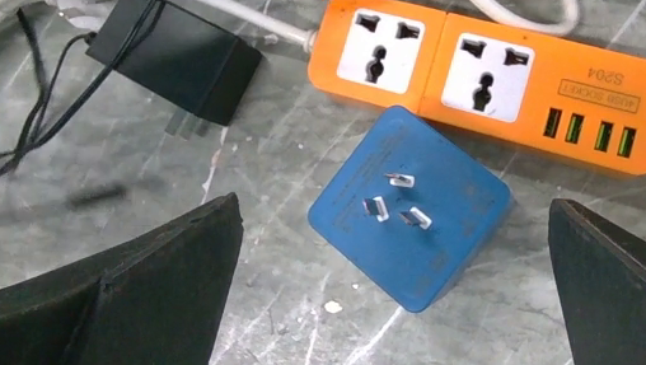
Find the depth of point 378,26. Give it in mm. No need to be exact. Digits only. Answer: 246
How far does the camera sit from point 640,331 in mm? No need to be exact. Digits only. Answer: 83
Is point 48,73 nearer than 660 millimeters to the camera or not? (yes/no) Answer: yes
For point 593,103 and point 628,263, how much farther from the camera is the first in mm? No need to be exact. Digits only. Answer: 126
